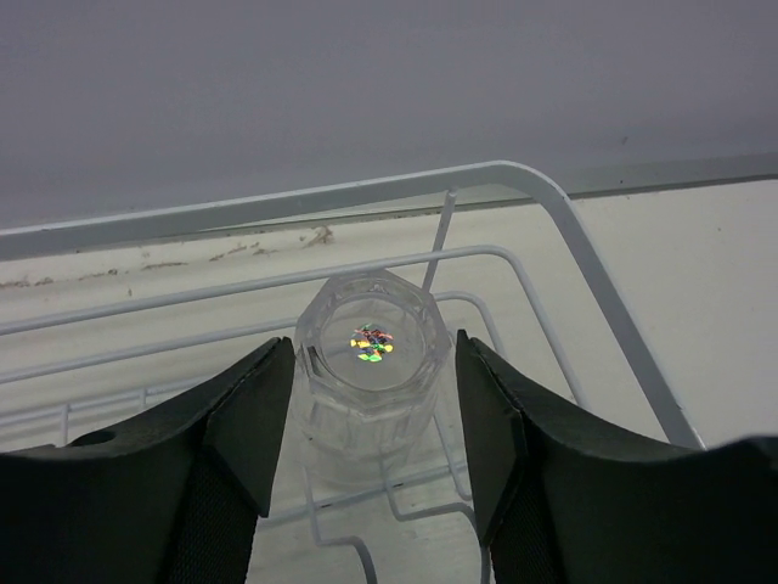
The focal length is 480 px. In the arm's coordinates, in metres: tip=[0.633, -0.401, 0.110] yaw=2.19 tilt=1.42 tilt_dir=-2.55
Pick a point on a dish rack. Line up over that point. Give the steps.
Dish rack: at (322, 504)
Spot straight below the gripper: (370, 374)
Gap right in the image ≈ -0.012 m
Gap up in the image ≈ -0.024 m
Image right, in the arm's axes = (cos(yaw), sin(yaw)) = (cos(2.19), sin(2.19)) = (-0.580, 0.814)
Image up, in the arm's axes = (-sin(yaw), cos(yaw)) = (-0.814, -0.580)
Move = gap right × image right + gap up × image up = -0.012 × (-0.580, 0.814) + (-0.024) × (-0.814, -0.580) = (0.026, 0.004) m
Target = tip + move = (0.633, -0.401) + (0.026, 0.004) = (0.659, -0.397) m
Length of the move = √(0.026² + 0.004²) = 0.026 m
Lined up before moving (within 0.02 m)? 0.026 ≥ 0.02, so no
